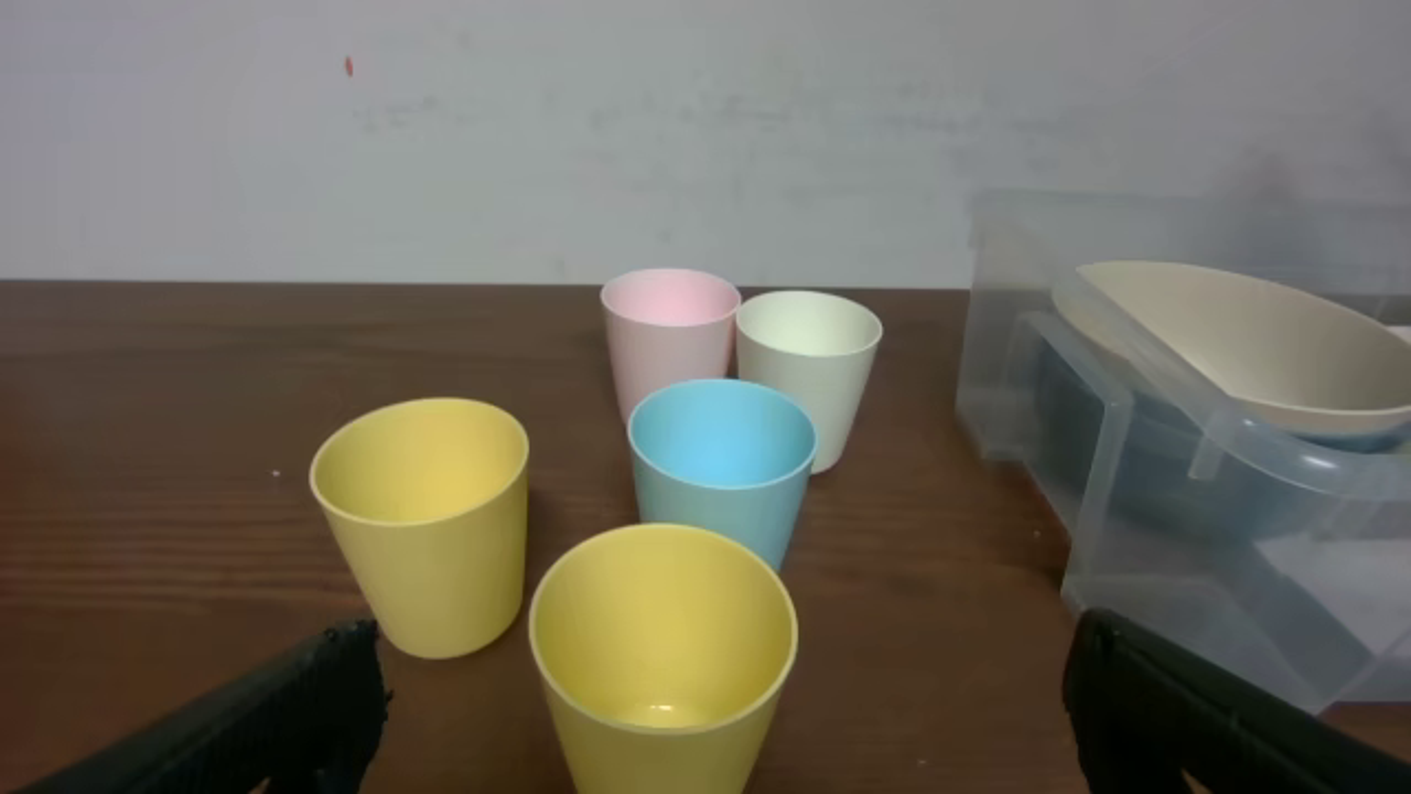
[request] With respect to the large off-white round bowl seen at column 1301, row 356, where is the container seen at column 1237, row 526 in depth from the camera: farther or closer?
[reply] closer
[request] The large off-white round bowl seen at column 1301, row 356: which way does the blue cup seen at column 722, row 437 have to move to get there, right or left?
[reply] right
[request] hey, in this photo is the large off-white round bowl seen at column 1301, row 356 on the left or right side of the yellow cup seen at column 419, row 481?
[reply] right
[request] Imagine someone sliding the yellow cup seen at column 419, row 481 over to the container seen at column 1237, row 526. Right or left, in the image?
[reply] right
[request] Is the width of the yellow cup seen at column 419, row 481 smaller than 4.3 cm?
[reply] nope
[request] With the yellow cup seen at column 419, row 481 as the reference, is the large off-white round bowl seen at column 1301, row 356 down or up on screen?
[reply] up
